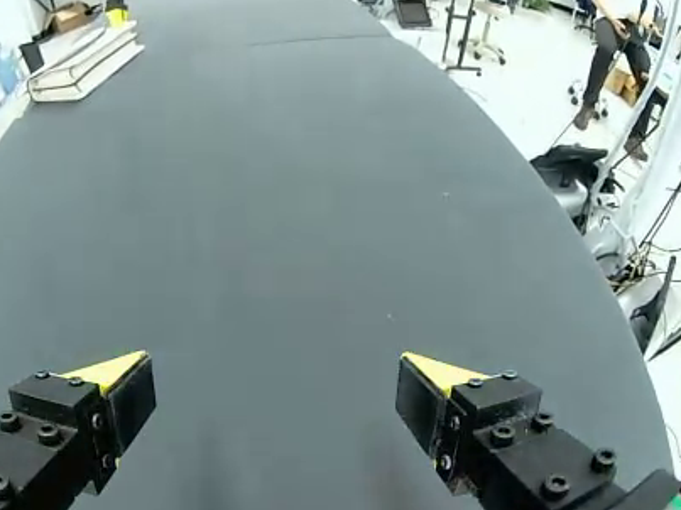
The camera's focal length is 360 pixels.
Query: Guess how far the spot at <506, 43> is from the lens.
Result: 109 inches.
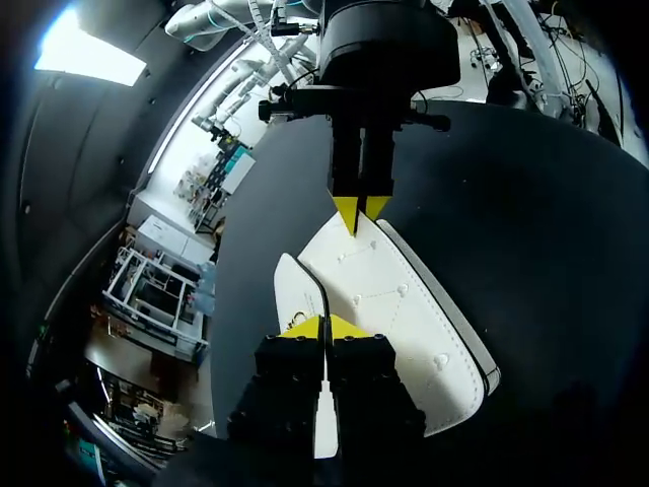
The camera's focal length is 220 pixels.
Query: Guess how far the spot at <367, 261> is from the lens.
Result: 6 inches.
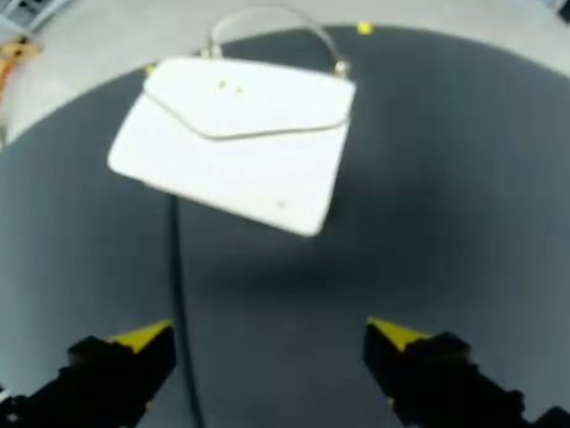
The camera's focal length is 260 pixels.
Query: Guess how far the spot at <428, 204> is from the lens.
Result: 9 inches.
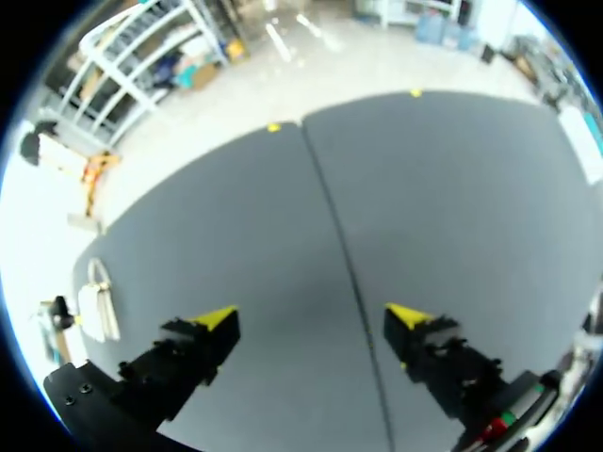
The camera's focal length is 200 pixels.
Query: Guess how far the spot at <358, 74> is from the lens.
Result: 52 inches.
